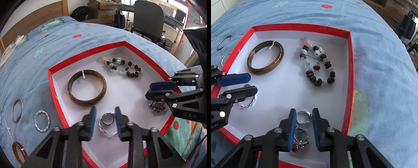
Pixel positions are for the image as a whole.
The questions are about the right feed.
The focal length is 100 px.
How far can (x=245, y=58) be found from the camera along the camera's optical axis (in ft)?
0.533

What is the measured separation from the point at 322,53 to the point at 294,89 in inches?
2.86

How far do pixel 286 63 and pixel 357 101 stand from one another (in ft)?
0.406

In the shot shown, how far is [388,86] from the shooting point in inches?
5.21

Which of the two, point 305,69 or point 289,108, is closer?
point 289,108

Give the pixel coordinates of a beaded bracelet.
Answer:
(318,67)

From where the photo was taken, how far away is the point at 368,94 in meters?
0.128

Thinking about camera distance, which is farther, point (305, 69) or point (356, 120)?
point (305, 69)

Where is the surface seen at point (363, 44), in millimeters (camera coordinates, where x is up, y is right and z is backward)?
(81, 102, -175)

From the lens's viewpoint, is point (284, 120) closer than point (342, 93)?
Yes

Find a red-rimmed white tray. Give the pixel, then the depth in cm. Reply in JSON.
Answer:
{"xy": [351, 67], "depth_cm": 11.7}

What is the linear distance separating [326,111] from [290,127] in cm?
5.8

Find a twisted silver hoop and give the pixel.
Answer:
[247,104]

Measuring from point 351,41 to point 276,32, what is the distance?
0.141 metres

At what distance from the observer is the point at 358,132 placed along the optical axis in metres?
0.108

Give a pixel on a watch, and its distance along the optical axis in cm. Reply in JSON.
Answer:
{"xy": [301, 138], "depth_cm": 10.4}

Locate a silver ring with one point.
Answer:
[304, 117]

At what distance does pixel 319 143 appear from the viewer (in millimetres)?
69

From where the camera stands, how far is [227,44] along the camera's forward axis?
0.600 feet

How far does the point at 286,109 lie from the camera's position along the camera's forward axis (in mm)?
125

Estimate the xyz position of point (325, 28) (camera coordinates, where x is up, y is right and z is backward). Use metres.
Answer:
(0.094, 0.021, -0.149)

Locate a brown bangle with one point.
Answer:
(265, 60)

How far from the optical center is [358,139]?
6.6 cm
